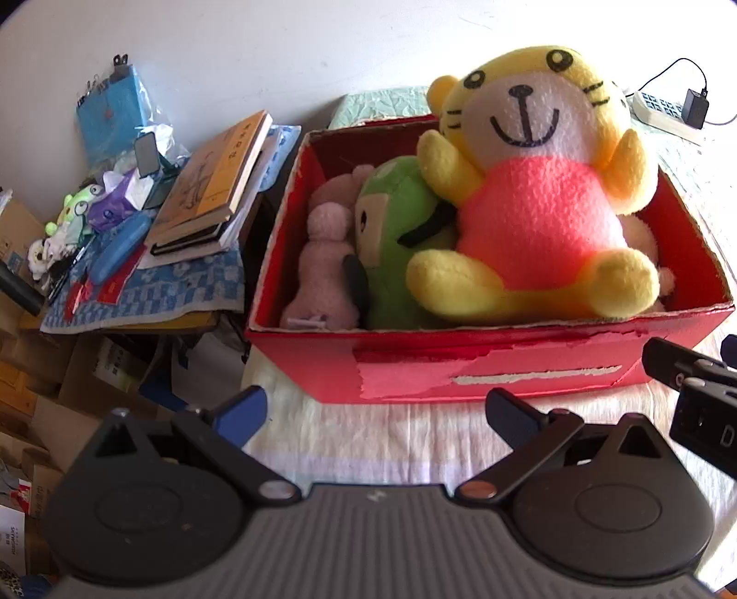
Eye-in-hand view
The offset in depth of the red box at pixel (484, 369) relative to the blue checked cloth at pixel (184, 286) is -21cm.
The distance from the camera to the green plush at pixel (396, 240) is 19cm.
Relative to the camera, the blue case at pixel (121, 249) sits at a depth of 45cm.
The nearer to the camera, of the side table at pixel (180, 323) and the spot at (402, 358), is the spot at (402, 358).
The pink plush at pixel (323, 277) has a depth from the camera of 19cm.
